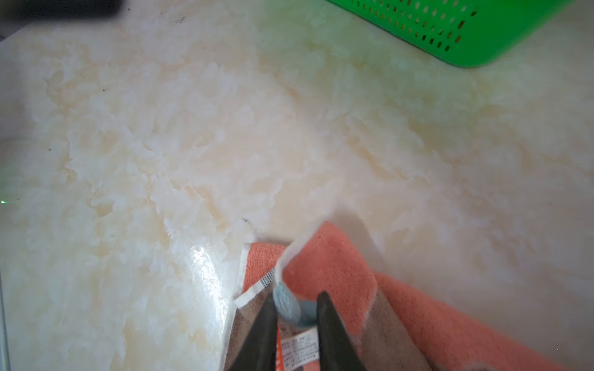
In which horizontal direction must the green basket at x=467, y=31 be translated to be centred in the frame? left
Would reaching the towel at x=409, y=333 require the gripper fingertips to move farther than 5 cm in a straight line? yes
